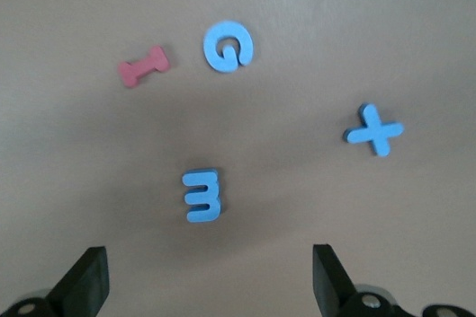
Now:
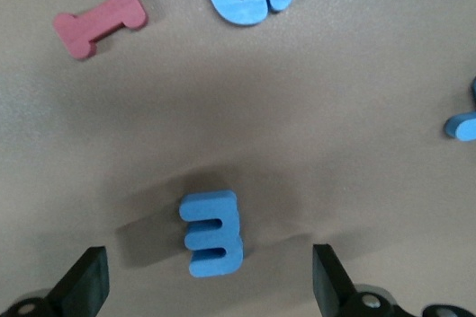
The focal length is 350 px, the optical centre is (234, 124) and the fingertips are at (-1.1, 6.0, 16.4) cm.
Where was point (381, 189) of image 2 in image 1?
[305, 171]
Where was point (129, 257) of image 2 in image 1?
[149, 209]
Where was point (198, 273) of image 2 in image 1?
[192, 219]
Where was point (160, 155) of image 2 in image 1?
[172, 145]
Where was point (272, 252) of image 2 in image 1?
[238, 209]
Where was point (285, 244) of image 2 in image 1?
[246, 204]
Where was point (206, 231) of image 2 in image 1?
[198, 192]
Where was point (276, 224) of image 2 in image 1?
[241, 190]
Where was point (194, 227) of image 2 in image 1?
[191, 190]
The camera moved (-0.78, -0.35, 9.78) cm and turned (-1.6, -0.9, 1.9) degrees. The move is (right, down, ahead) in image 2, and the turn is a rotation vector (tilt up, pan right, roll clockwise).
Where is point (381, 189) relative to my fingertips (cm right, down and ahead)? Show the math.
Same point in image 1: (305, 171)
Lens distortion: small
With the camera's turn undone = (305, 171) rotated by (1.6, 0.9, -1.9) degrees = (312, 159)
Parallax in x = 312 − 381 = -69 px
Pixels from centre = 312 − 234 = 78 px
Depth = (focal length × move right − pixels from centre × move ahead) / parallax = (350 × (-0.78) − 78 × 9.78) / (-69) = (-273 − 762.84) / (-69) = -1035.84 / (-69) = 15.0 cm
Right of the camera = (x − centre x) × depth / focal length = (381 − 234) × 15.0 / 350 = 6.3 cm
Down from the camera = (y − centre y) × depth / focal length = (189 − 124) × 15.0 / 350 = 2.8 cm
From the fingertips = (right, down, depth) − fingertips = (6.3, 2.8, 15.0) − (-1.1, 6.0, 16.4) = (7.4, -3.2, -1.4) cm
Would closing now pinch that exact spot? no
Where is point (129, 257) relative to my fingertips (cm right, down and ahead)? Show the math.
Same point in image 1: (149, 209)
Lens distortion: small
With the camera's turn undone = (149, 209) rotated by (1.6, 0.9, -1.9) degrees = (158, 201)
Parallax in y = 201 − 257 = -56 px
Pixels from centre = 201 − 124 = 77 px
Depth = (focal length × move down − pixels from centre × move ahead) / parallax = (350 × (-0.35) − 77 × 9.78) / (-56) = (-122.5 − 753.06) / (-56) = -875.56 / (-56) = 15.6 cm
Right of the camera = (x − centre x) × depth / focal length = (129 − 234) × 15.6 / 350 = -4.7 cm
Down from the camera = (y − centre y) × depth / focal length = (257 − 124) × 15.6 / 350 = 5.9 cm
From the fingertips = (right, down, depth) − fingertips = (-4.7, 5.9, 15.6) − (-1.1, 6.0, 16.4) = (-3.6, -0.1, -0.8) cm
Would closing now pinch that exact spot? maybe
